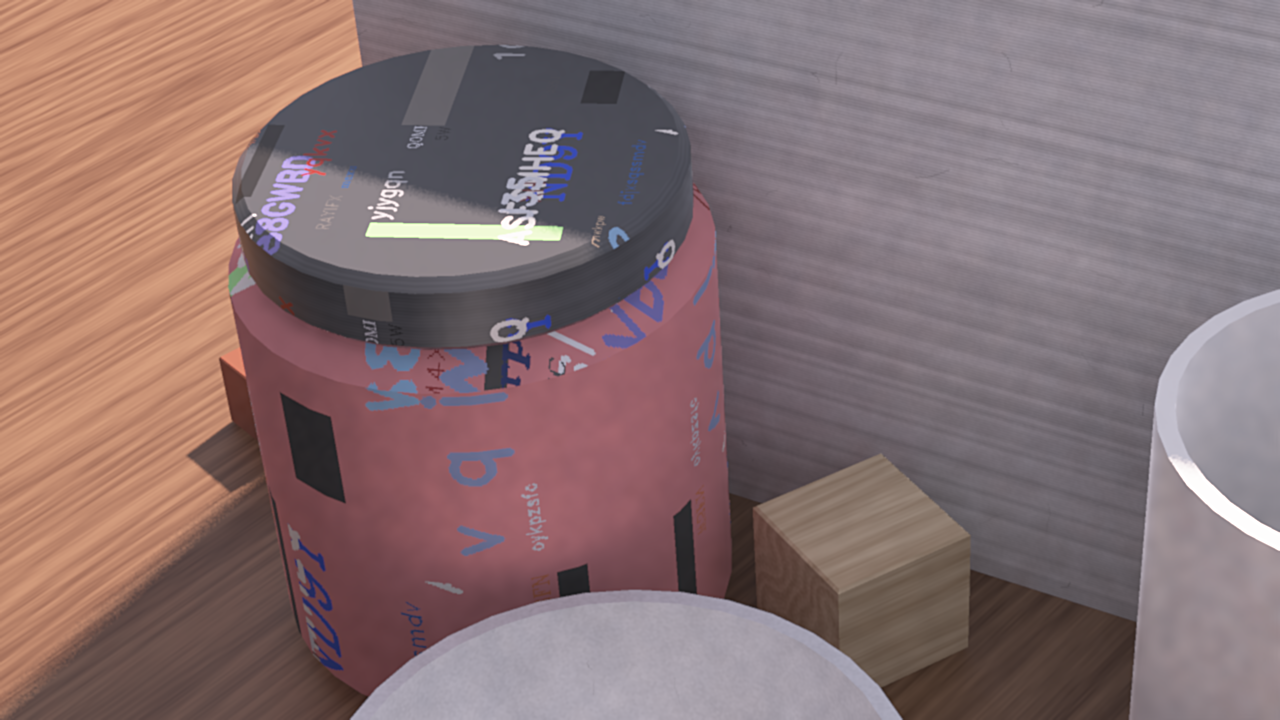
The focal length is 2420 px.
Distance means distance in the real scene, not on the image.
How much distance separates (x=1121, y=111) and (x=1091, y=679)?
0.114 metres

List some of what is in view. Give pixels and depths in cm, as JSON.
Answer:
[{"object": "jar", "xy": [479, 347], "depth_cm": 40.6}]

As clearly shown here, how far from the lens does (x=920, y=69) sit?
16.69 inches

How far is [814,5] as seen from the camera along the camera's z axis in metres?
0.428

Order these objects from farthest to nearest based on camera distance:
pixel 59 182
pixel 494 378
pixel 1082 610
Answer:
pixel 59 182, pixel 1082 610, pixel 494 378

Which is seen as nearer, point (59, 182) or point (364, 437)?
point (364, 437)

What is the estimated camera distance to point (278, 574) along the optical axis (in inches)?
19.56

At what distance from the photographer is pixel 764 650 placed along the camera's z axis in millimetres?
418

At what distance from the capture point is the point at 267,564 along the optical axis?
1.639 ft

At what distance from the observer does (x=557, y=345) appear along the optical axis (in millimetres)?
408

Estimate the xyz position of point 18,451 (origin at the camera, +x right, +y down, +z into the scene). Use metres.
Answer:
(-0.138, 0.020, 0.536)

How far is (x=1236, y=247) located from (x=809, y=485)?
0.318 ft

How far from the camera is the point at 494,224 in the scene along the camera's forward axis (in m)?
0.409

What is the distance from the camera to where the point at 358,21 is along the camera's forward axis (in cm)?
48.9

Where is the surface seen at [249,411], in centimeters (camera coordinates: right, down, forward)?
(-8.6, 1.1, 52.9)

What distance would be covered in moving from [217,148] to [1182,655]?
1.130 ft

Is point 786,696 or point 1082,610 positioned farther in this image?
point 1082,610

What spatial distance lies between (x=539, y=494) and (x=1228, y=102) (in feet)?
0.438
